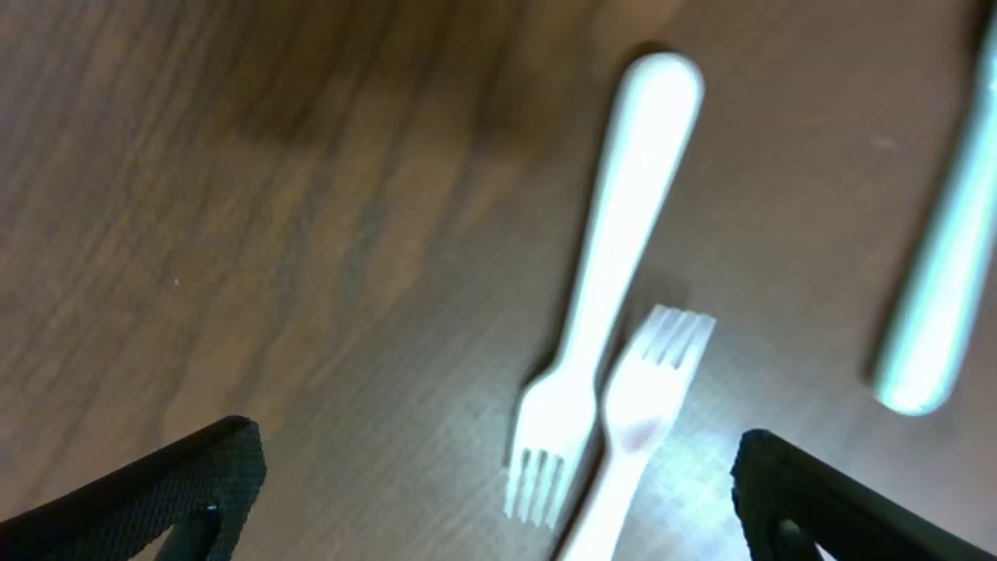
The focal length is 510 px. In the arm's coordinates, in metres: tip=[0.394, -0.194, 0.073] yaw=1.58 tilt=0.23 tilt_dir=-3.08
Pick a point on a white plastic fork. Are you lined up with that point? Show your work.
White plastic fork: pixel (662, 356)
Going straight down, the gripper lands at: (498, 332)
Gap right in the picture ~ 0.057 m
Gap up in the picture ~ -0.008 m
Picture right, in the arm's axes = (cos(yaw), sin(yaw)) = (cos(1.58), sin(1.58)) = (-0.009, 1.000)
Picture up, in the arm's axes = (-sin(yaw), cos(yaw)) = (-1.000, -0.009)
Move = gap right * picture right + gap up * picture up = 0.057 * (-0.009, 1.000) + (-0.008) * (-1.000, -0.009) = (0.007, 0.057) m
Goal = tip + move = (0.394, -0.194) + (0.007, 0.057) = (0.401, -0.137) m
Distance to move = sqrt(0.007**2 + 0.057**2) = 0.057 m
Lined up (within 0.02 m)? 0.057 >= 0.02, so no
